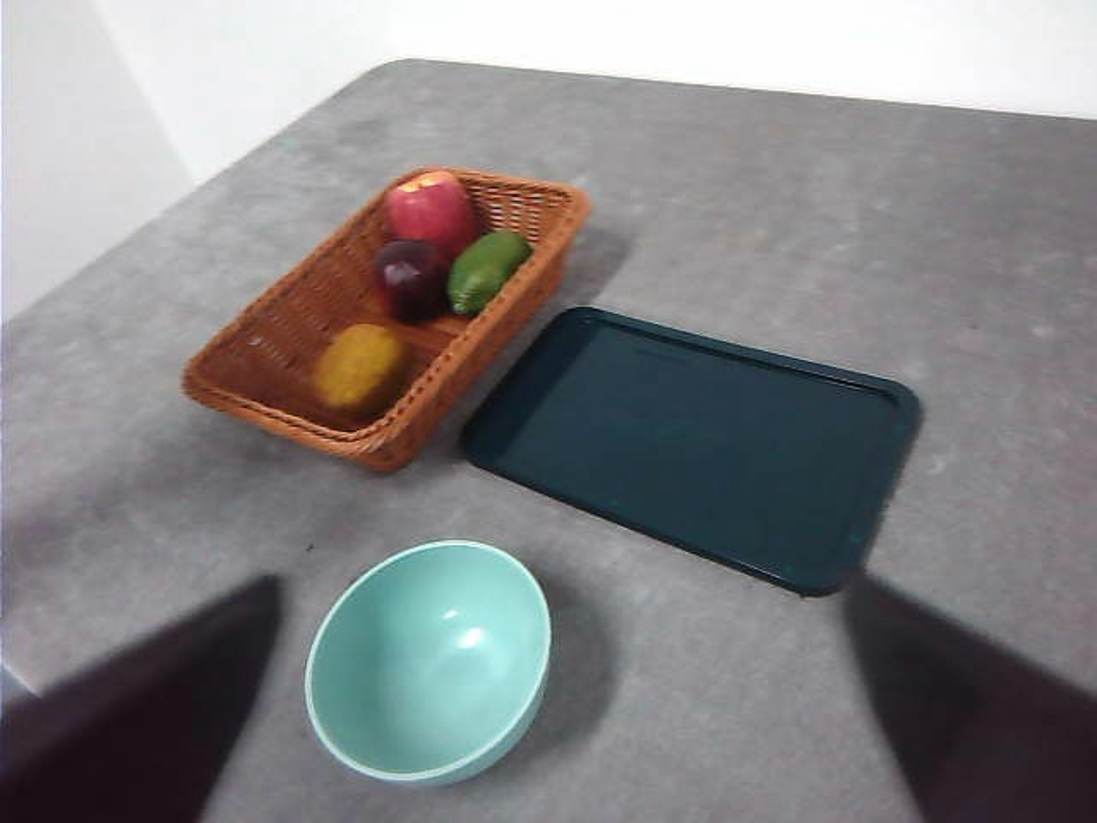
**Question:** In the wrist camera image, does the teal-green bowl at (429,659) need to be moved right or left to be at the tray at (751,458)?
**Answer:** right

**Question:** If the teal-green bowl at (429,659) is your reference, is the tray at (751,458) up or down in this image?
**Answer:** up

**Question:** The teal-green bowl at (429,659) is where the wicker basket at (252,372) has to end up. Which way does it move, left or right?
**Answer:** right

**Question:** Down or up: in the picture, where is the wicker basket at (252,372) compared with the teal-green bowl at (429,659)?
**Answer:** up

